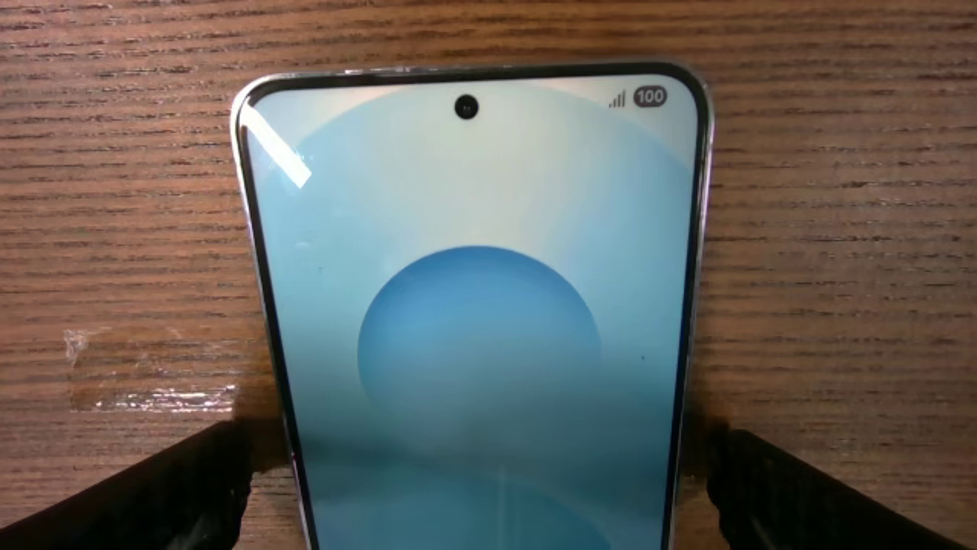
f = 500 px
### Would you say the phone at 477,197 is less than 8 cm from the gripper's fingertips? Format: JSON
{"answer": true}

